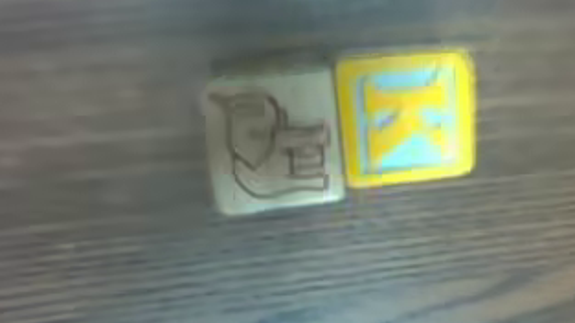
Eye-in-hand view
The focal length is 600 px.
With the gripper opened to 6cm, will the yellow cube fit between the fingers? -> Yep.
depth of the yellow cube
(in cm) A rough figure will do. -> 14cm.
